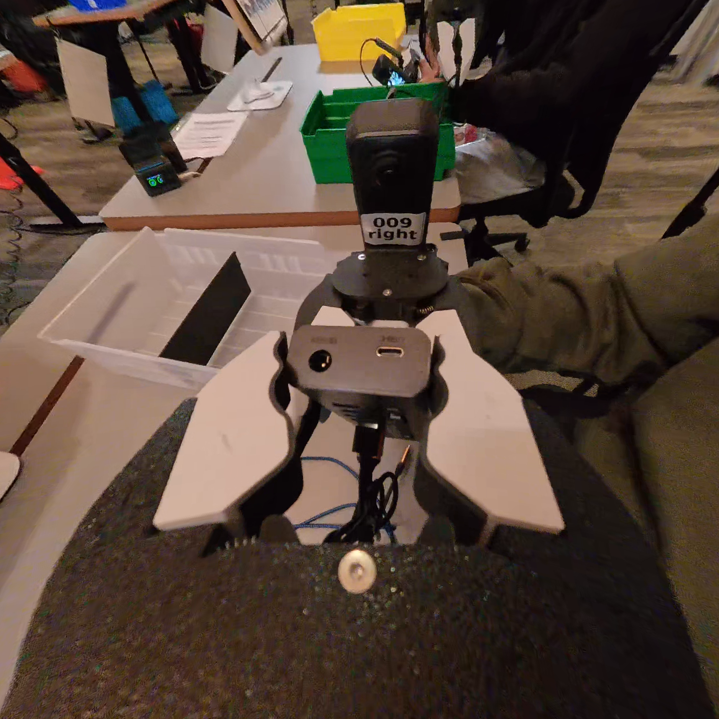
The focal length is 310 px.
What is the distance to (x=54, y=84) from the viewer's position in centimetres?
338.1

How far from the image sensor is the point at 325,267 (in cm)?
43.7

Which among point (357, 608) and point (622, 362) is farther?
point (622, 362)

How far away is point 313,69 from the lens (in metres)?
1.093

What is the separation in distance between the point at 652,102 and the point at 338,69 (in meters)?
2.845

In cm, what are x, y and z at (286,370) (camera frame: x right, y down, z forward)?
(-2.6, 0.4, 11.2)

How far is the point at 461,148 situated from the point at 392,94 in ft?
1.151

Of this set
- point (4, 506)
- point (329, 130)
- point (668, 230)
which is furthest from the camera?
point (668, 230)

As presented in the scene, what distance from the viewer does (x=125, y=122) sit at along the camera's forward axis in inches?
104.23

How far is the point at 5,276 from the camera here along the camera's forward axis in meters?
1.763

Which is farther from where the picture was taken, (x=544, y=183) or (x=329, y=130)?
(x=544, y=183)

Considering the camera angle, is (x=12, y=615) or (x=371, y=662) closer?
(x=371, y=662)

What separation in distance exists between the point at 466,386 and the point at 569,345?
0.976 feet

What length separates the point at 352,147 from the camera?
151 millimetres

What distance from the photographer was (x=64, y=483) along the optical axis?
36.2cm

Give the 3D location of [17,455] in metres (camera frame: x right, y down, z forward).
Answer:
(-0.430, 0.120, 0.387)

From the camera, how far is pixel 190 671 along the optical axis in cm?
3.9

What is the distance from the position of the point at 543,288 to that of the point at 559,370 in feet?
0.365

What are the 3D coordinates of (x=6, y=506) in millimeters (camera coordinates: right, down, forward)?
(-405, 169, 353)

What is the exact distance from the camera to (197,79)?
3184mm

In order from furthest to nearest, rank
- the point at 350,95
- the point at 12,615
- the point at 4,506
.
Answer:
the point at 350,95, the point at 4,506, the point at 12,615

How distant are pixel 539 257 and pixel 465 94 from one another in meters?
1.074
